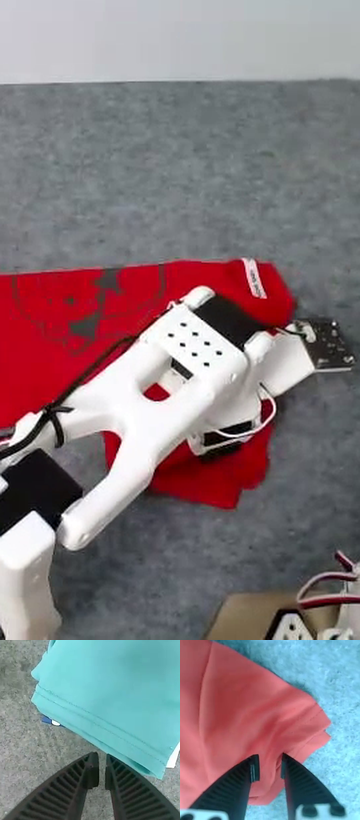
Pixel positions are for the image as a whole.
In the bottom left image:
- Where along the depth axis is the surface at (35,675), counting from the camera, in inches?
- 8.6 in
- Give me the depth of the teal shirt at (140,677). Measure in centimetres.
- 19.1 cm
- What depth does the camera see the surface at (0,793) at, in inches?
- 11.2 in
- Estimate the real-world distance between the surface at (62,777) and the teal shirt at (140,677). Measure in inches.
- 4.7 in
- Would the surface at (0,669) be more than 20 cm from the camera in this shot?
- yes
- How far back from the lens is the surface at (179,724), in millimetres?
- 192 mm
